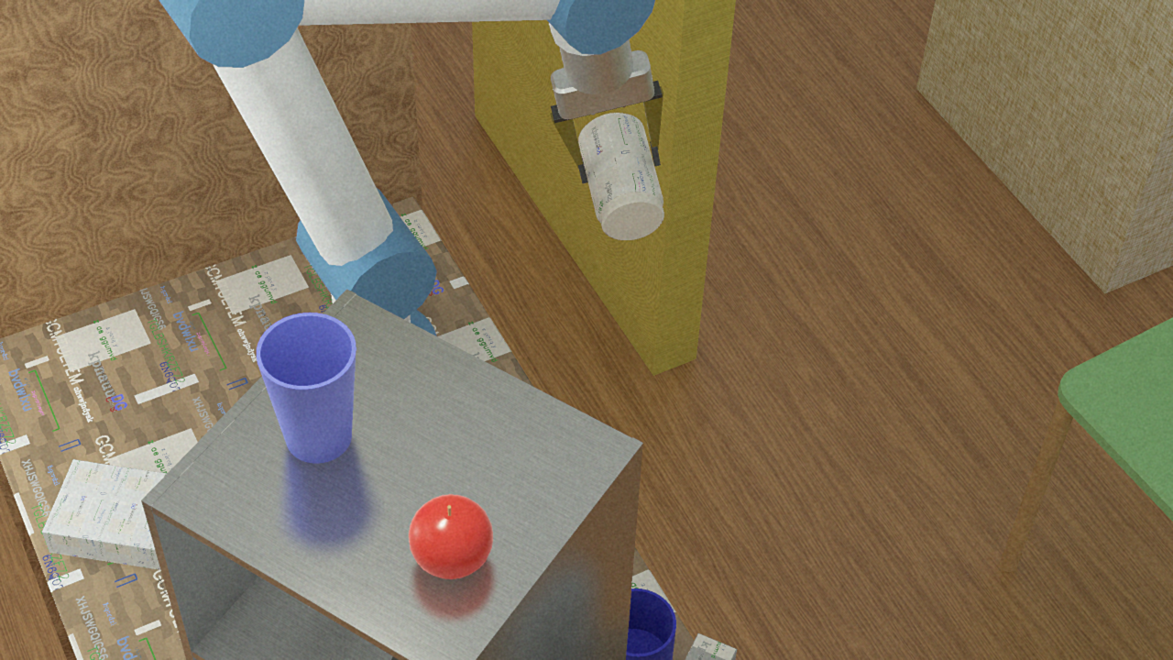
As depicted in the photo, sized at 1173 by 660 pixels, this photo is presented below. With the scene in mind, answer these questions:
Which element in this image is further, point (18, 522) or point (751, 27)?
point (751, 27)

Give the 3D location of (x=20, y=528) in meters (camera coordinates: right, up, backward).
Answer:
(-0.716, -0.251, -2.307)

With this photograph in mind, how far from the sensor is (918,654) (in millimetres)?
2814

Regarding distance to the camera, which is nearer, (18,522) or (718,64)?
(18,522)

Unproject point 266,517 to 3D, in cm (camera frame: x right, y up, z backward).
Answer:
(-24.2, -14.2, -138.0)

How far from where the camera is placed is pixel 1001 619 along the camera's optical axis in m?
2.858

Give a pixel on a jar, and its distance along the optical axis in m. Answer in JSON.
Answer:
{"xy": [621, 176], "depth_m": 2.008}

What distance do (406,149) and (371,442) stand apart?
0.787 metres

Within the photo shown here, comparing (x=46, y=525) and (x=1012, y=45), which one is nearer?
(x=46, y=525)

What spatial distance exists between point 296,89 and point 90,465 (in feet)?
1.678

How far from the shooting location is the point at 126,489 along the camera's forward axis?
74.10 inches

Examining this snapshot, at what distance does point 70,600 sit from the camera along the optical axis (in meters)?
1.840

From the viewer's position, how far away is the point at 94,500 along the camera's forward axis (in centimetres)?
187.2

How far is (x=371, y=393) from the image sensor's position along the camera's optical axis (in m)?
1.459

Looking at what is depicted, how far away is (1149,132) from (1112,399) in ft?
2.165

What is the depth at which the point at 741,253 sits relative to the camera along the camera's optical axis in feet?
10.977

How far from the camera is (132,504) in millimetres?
1870

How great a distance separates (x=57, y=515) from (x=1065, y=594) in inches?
65.89
